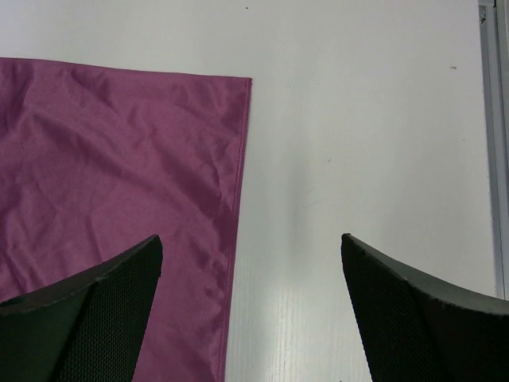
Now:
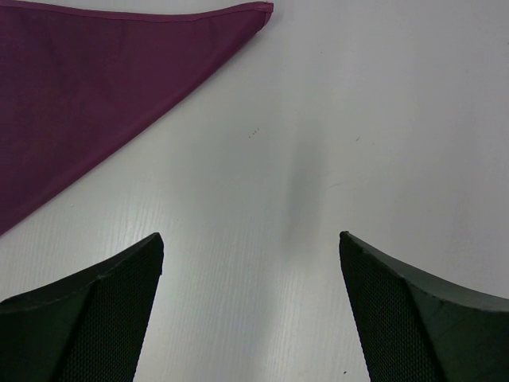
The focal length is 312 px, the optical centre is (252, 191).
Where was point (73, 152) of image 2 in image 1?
[69, 191]
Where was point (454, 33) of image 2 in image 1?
[406, 60]
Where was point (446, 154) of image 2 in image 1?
[413, 166]
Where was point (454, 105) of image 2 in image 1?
[415, 122]
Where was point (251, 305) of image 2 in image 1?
[245, 324]
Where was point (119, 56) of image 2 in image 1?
[109, 101]
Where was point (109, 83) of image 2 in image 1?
[100, 126]
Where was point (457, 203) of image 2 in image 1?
[428, 210]
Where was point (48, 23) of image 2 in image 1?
[43, 78]
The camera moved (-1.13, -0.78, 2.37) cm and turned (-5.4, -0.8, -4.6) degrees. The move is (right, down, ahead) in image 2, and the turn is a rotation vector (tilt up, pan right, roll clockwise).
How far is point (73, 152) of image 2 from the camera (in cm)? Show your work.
In image 1: (69, 191)
Lens distortion: small
Corrected for the turn = (69, 191) rotated by (5.4, 0.8, 4.6) degrees = (75, 147)
Parallax in y = 147 - 152 = -5 px, too small to triangulate
Depth by eye ≈ 31.4 cm
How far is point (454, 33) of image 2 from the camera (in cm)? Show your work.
In image 1: (406, 60)
Lens distortion: small
Corrected for the turn = (406, 60) rotated by (5.4, 0.8, 4.6) degrees = (430, 37)
Parallax in x = 430 - 454 = -24 px
Pixels from centre = 430 - 252 = 178 px
Depth = (focal length × move right - pixels from centre × move ahead) / parallax = (312 × (-1.13) - 178 × 2.37) / (-24) = (-352.56 - 421.86) / (-24) = -774.42 / (-24) = 32.3 cm
